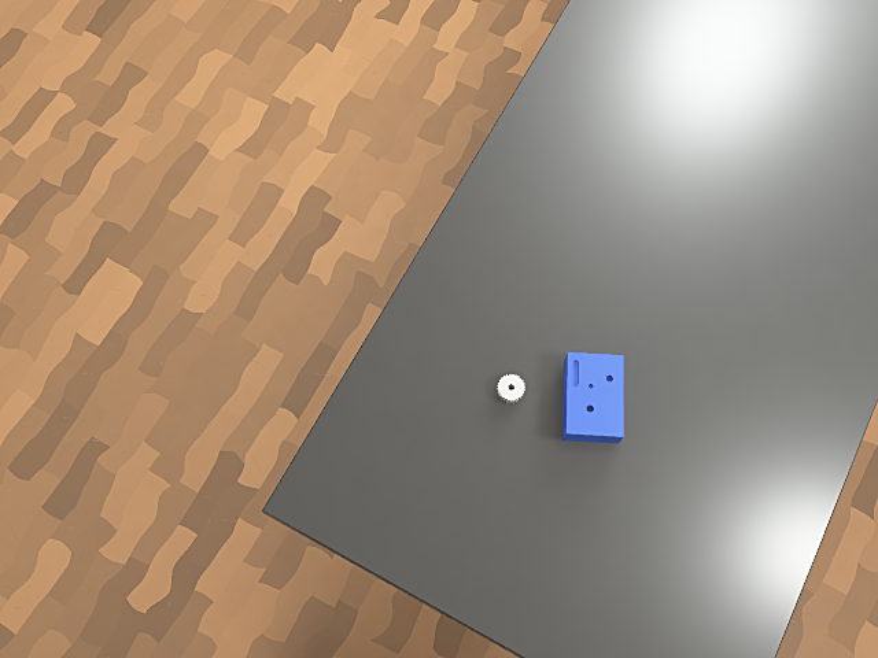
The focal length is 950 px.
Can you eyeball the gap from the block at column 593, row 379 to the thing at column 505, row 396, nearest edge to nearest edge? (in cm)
4.9
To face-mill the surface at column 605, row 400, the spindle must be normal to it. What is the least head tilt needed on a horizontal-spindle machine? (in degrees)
90
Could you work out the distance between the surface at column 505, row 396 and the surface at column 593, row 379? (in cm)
10.9
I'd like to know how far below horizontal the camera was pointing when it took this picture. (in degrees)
70
